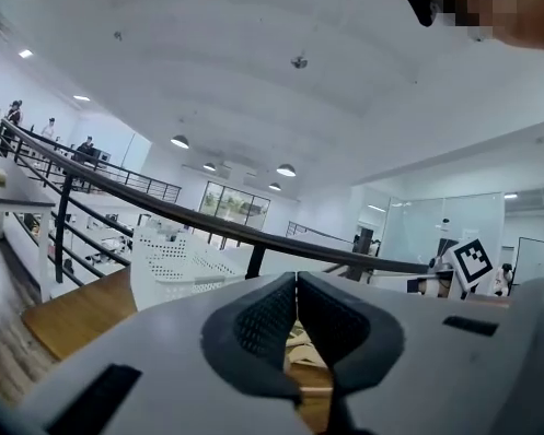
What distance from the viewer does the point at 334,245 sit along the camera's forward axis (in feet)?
8.21

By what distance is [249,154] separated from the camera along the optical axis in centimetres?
617.1

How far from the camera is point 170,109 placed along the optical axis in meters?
4.29

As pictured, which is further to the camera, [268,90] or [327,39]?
[268,90]

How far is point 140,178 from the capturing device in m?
5.13

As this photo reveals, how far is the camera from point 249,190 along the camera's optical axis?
648.7 cm

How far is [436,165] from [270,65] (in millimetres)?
3143

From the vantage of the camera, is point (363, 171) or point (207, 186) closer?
point (363, 171)

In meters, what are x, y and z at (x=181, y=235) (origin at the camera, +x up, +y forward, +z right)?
(-0.078, 0.643, -0.363)

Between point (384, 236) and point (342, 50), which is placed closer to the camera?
point (342, 50)

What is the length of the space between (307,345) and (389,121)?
10.264ft

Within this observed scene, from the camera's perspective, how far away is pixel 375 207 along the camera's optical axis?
153.18 inches

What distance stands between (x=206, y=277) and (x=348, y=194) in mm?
3860

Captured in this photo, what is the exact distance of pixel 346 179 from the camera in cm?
334.0

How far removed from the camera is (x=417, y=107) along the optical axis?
4.718 ft

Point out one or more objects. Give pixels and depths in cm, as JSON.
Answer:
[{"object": "container", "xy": [181, 257], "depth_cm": 65.3}]

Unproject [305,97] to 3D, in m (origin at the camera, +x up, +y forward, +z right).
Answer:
(2.515, 2.892, 0.662)

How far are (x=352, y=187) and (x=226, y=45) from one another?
395.9 cm
